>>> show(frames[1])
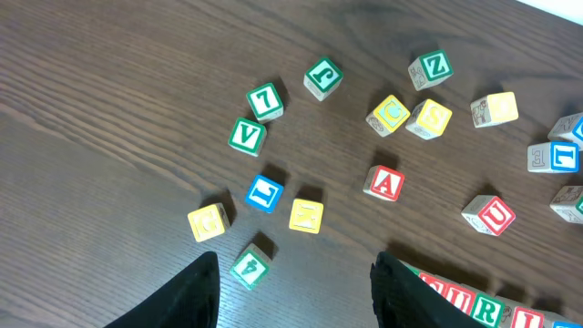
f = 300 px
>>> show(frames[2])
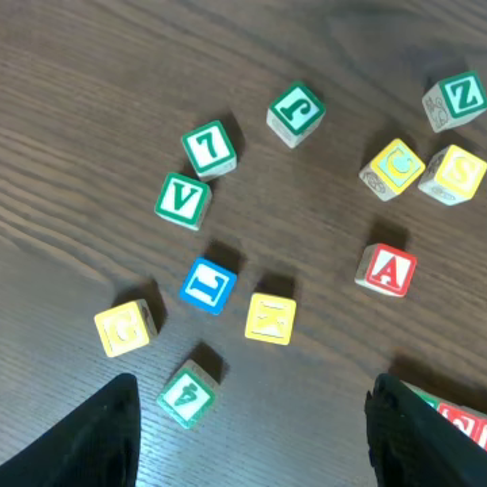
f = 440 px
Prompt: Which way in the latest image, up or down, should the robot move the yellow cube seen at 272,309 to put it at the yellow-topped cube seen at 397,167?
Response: Up

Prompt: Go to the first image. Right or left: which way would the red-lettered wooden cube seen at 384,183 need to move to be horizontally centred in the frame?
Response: Left

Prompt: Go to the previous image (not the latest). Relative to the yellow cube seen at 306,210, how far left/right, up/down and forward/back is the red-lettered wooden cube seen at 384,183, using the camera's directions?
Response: 79 millimetres to the right, 26 millimetres up, 4 millimetres forward

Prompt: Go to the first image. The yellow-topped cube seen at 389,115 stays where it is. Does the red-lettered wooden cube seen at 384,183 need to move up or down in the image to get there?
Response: Up

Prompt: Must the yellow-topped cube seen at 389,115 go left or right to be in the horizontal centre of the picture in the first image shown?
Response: Left

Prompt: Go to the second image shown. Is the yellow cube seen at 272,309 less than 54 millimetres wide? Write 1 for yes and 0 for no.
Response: 1

